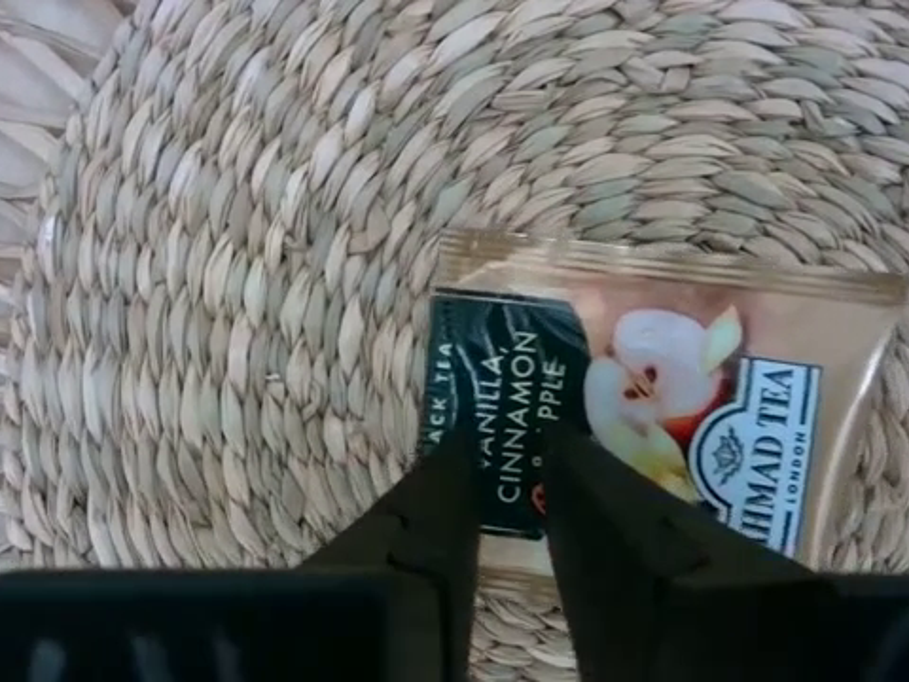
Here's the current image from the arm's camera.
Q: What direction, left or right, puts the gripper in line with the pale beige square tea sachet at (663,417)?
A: Right, judging by the image.
